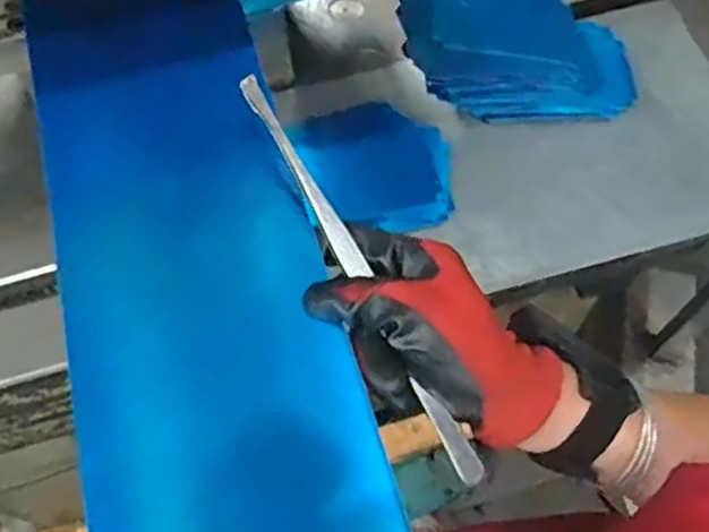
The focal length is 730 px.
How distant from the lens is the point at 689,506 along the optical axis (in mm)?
296

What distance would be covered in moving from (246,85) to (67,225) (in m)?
0.130

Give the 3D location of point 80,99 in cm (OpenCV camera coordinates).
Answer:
(-17.1, -10.5, 45.9)

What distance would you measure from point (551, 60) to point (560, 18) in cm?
6.0

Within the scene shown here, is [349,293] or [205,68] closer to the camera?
[349,293]

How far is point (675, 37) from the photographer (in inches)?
27.75

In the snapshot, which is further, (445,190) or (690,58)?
(690,58)

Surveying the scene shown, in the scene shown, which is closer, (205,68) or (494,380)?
(494,380)

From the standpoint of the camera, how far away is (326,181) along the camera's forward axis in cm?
64.8

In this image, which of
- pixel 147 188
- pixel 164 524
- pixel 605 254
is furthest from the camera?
pixel 605 254

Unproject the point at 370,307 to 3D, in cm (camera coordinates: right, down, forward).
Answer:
(0.8, 2.1, 37.2)

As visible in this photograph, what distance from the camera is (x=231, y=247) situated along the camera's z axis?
0.427 meters

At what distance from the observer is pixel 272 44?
65.2cm

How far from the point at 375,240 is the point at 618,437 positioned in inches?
6.48

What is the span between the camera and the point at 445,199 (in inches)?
24.83

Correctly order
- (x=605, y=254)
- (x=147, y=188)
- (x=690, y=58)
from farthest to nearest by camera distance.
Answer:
1. (x=690, y=58)
2. (x=605, y=254)
3. (x=147, y=188)

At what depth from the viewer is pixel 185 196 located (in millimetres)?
446

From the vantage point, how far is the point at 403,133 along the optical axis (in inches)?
25.88

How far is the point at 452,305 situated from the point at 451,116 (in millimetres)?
333

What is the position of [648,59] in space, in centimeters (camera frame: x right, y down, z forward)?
(27.9, -19.6, 69.5)

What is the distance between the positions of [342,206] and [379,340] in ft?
0.910

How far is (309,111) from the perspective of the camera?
0.688 m

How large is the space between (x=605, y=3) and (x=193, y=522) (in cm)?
62.6
